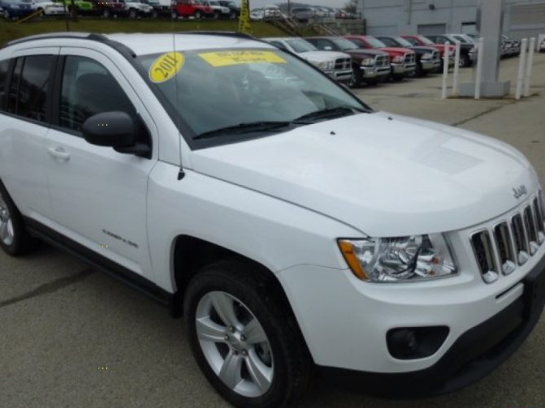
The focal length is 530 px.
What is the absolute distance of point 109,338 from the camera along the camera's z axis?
3.29 metres

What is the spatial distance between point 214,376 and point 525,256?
62.8 inches

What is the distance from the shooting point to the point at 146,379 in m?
2.89

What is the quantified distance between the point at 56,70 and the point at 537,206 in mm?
3061

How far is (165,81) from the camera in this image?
9.56 feet

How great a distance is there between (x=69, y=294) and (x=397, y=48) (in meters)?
20.2

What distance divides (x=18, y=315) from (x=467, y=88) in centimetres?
1379

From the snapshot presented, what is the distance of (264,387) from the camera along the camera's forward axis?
246 cm

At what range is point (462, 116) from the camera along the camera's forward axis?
1129 centimetres

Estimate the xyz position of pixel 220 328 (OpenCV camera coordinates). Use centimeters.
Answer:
(-26, 62, 260)

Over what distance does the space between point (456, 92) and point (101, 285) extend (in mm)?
13810

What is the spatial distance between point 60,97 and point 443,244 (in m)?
2.67

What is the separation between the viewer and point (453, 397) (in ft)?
8.77

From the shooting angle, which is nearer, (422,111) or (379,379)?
(379,379)

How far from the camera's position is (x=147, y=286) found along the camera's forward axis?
9.70 ft

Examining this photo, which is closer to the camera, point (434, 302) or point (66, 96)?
point (434, 302)

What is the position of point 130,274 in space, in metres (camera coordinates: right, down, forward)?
(-0.83, 0.41, 3.06)

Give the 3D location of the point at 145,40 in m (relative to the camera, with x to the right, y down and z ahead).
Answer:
(-0.81, -1.05, 3.37)

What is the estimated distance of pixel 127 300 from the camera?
12.3 ft

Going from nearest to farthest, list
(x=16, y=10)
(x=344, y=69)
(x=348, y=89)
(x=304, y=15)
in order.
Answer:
(x=348, y=89), (x=344, y=69), (x=16, y=10), (x=304, y=15)

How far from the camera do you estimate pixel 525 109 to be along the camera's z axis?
12.1m

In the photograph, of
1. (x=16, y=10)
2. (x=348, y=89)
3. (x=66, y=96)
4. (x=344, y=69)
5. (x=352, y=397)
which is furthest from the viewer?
(x=16, y=10)
